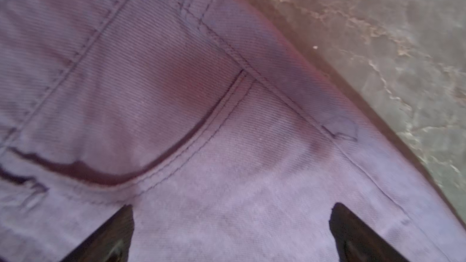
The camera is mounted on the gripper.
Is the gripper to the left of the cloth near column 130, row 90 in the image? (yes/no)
No.
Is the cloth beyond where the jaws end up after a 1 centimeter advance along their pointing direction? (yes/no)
Yes.
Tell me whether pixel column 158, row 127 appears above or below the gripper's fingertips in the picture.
Above.
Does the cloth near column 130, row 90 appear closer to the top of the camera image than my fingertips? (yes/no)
Yes.
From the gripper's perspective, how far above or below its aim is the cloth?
Up: 4.5 centimeters.
